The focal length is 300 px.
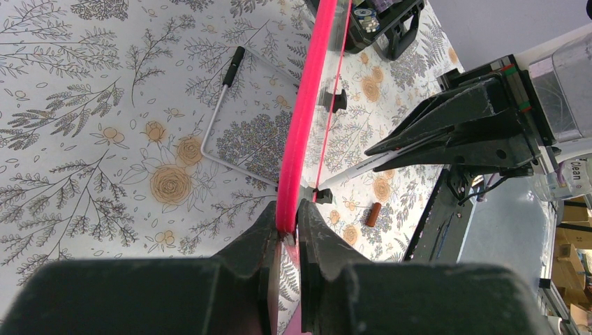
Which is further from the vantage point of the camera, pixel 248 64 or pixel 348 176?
pixel 248 64

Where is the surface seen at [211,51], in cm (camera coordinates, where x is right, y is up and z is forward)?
(-10.0, 13.9, 34.8)

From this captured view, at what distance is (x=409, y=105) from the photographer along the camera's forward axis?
22.84 inches

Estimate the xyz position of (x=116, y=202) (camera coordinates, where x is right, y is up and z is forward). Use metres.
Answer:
(-0.163, -0.028, 0.268)

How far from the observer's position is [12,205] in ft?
0.747

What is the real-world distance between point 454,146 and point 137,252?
283 mm

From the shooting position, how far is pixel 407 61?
1.984ft

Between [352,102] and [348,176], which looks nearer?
[348,176]

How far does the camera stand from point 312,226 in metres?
0.103

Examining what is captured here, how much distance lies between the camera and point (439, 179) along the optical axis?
0.605 metres

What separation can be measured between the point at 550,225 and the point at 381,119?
2.795ft

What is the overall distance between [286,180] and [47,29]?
0.292 meters

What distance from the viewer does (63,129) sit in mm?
253

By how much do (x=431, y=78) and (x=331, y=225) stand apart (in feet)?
1.441

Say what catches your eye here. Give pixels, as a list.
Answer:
- wire stand [232,68]

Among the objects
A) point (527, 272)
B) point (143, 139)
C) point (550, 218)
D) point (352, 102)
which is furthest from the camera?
point (550, 218)

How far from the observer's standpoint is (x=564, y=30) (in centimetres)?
67.1

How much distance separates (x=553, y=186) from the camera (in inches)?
36.43
